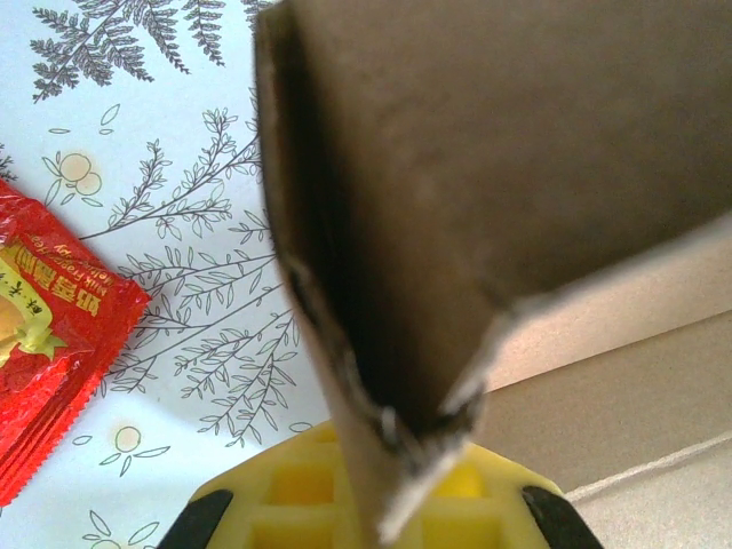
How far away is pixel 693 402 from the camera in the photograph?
0.152 metres

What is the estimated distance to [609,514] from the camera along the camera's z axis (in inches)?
5.84

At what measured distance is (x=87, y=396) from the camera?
0.138 meters

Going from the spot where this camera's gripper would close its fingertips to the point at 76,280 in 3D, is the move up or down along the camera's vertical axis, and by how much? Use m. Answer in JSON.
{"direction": "up", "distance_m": 0.033}

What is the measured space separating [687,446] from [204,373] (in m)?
0.167

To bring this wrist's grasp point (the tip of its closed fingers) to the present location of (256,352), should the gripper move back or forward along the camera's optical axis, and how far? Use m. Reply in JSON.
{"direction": "forward", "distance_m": 0.059}

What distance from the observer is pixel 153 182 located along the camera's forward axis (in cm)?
15.5

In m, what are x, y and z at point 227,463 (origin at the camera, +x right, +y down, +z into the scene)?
(-0.048, 0.063, 0.149)

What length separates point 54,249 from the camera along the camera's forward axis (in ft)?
0.465

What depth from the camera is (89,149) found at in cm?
15.4

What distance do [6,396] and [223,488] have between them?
11.2cm

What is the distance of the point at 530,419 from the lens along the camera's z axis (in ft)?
0.497

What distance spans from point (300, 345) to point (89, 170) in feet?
0.312

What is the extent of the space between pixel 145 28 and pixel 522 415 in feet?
0.626

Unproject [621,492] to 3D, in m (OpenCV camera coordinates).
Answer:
(0.085, 0.073, 0.148)

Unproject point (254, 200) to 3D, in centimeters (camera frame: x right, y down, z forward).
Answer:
(-4.1, -2.6, 15.6)

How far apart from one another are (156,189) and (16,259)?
0.156 ft

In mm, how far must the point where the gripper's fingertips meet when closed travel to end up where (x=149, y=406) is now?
94

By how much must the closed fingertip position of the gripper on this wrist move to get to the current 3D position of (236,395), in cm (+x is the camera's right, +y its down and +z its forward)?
(-4.7, 0.6, 5.7)

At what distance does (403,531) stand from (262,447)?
0.107 metres

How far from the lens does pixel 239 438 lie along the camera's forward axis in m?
0.150

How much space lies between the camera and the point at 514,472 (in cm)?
6.7
